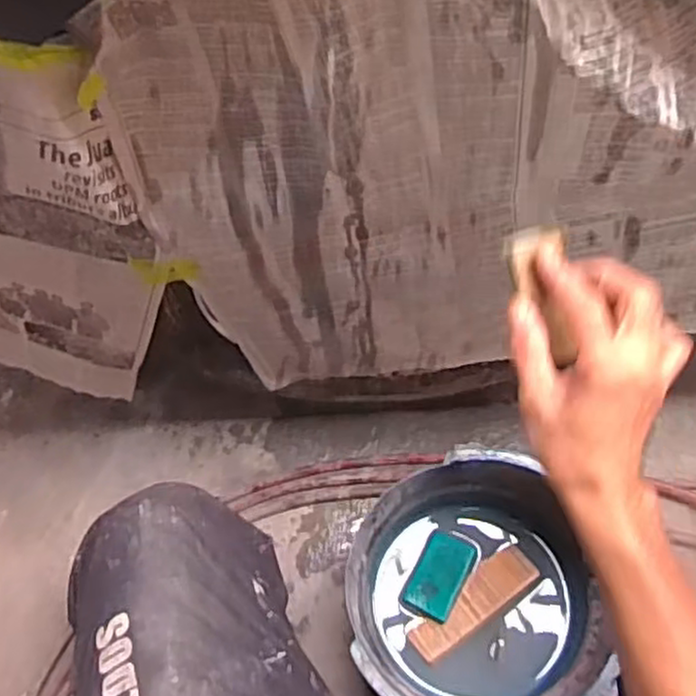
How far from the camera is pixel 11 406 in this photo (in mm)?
1056

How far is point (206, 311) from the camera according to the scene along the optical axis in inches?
29.56

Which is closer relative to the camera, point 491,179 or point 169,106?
point 169,106

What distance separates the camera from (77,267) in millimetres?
678

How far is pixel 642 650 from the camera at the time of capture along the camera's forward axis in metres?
0.435

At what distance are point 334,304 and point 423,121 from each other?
0.856 ft

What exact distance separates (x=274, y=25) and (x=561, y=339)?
0.265 meters

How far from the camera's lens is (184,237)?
617mm

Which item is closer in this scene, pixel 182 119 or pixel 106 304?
pixel 182 119

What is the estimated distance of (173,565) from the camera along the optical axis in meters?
0.650

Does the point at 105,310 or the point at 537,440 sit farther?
the point at 105,310

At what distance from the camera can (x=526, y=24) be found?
430 mm

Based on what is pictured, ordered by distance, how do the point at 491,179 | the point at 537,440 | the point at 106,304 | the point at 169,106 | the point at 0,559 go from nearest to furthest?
1. the point at 537,440
2. the point at 169,106
3. the point at 491,179
4. the point at 106,304
5. the point at 0,559

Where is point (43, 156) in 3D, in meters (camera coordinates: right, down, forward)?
(-0.216, -0.136, 0.514)

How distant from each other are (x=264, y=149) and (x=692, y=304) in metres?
0.520

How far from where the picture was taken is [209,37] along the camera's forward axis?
0.465 m

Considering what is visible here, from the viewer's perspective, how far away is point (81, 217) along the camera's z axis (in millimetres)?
586

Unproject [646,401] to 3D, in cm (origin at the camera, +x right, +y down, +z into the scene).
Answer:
(18.8, 3.3, 45.7)

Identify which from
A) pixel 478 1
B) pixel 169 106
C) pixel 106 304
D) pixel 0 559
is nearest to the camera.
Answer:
pixel 478 1

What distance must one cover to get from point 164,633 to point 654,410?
0.426 m

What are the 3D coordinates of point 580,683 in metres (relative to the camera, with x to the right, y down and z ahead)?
(0.222, 0.320, 0.691)

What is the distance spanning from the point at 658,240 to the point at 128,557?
0.567 meters

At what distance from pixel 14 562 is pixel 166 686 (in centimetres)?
48.2
